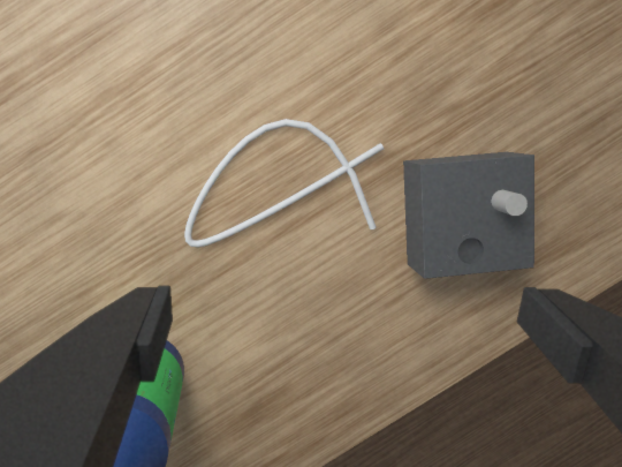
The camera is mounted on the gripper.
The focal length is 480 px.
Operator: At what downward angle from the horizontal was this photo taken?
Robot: 74 deg
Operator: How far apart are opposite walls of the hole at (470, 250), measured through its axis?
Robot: 2.0cm
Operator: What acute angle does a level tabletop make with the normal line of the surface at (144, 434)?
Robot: 33 deg
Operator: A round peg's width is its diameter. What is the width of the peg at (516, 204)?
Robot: 1.6cm
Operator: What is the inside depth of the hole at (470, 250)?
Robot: 0.6cm
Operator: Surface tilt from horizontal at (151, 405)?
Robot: 90 deg
